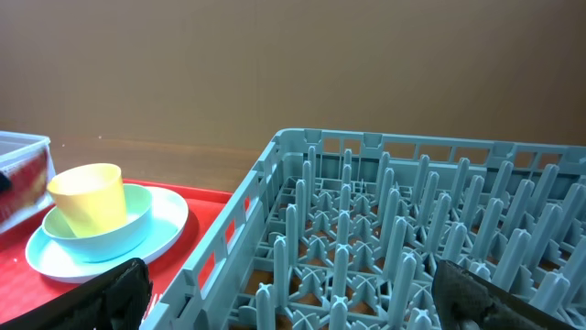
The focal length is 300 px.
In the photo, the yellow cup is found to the left of the gripper.
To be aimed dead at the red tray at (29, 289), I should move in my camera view down.
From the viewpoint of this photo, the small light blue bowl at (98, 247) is 31.9cm away.
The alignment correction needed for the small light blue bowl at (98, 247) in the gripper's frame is 20.9cm to the left and 14.4cm down.
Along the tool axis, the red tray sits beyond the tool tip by 15.6cm.
